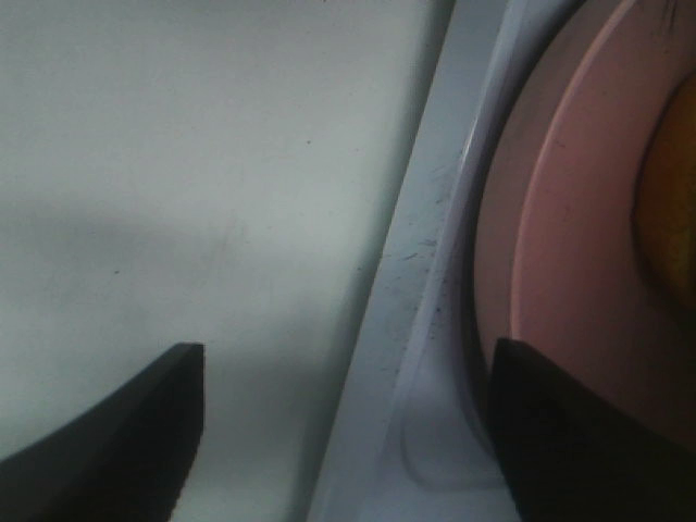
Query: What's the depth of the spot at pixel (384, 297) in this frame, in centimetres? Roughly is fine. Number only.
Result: 20
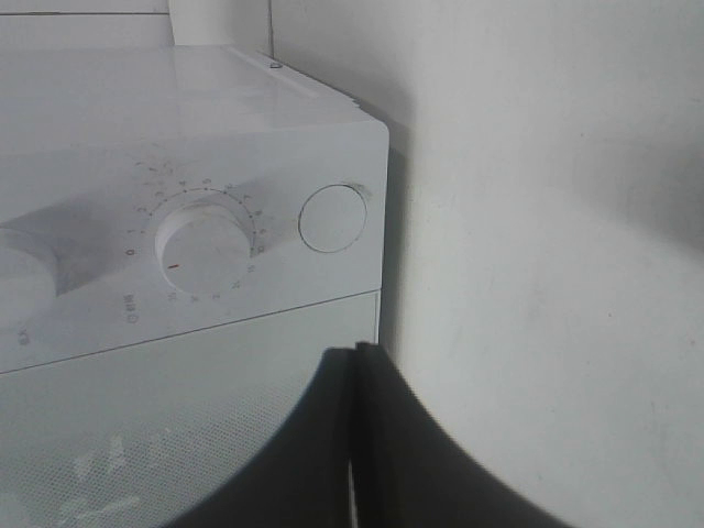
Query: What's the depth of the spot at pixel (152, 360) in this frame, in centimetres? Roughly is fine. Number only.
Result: 26
